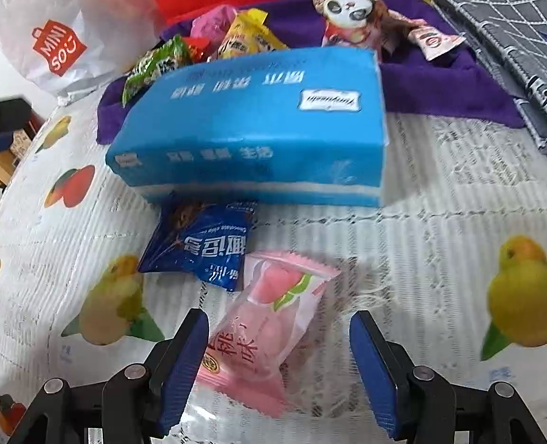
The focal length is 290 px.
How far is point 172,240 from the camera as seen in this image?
0.506 ft

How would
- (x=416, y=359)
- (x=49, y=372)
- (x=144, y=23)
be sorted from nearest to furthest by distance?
(x=416, y=359) < (x=49, y=372) < (x=144, y=23)

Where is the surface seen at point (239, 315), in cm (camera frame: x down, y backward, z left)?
(3.8, -11.4, 1.4)

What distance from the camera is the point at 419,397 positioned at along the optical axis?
62 millimetres

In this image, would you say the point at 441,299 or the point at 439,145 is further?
the point at 439,145

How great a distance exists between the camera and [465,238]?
13.2cm

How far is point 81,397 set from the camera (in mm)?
60

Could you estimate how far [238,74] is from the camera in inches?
5.82

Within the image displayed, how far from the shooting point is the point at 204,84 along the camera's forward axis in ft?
0.50

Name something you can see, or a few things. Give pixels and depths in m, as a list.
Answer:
- dark blue snack packet (200, 244): 0.148 m
- blue tissue pack (259, 127): 0.125 m
- purple cloth (429, 84): 0.163 m
- fruit-print tablecloth (439, 250): 0.133 m
- pink peach-candy packet (269, 331): 0.110 m

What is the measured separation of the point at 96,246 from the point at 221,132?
0.456 ft

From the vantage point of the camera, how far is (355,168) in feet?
0.41

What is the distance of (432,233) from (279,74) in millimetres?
116

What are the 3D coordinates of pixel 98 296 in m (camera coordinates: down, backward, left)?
(0.048, -0.166, 0.118)

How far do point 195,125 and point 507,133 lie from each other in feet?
0.71

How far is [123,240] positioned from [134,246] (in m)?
0.01

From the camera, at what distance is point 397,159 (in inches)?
6.63

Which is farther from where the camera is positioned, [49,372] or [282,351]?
[49,372]
